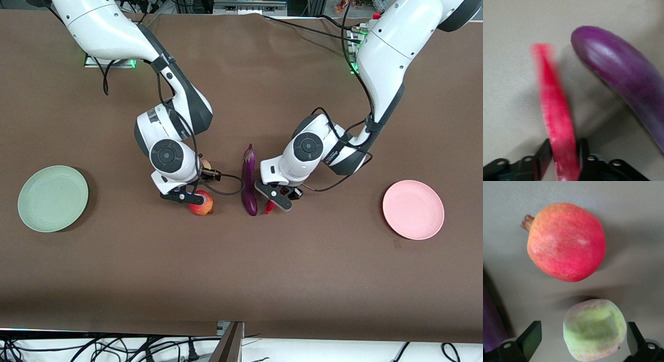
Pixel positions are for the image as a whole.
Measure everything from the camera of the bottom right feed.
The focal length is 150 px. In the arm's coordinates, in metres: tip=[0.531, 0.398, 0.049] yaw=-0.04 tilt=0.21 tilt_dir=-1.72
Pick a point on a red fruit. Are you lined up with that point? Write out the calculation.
Red fruit: at (567, 241)
Where the gripper would land: (585, 325)
Offset right in the picture ≈ -0.011 m
Offset up in the picture ≈ 0.095 m
Picture right, in the arm's axes = (cos(yaw), sin(yaw)) = (cos(-0.04), sin(-0.04)) = (0.999, -0.040)
Picture up, in the arm's axes = (-sin(yaw), cos(yaw)) = (0.040, 0.999)
Move = offset right × picture right + offset up × picture up = -0.011 × (0.999, -0.040) + 0.095 × (0.040, 0.999) = (-0.007, 0.095) m
Target = tip + move = (0.531, 0.398) + (-0.007, 0.095) = (0.524, 0.493) m
Length of the move = √((-0.007)² + 0.095²) = 0.095 m
Lined up (within 0.02 m)? 0.095 ≥ 0.02, so no
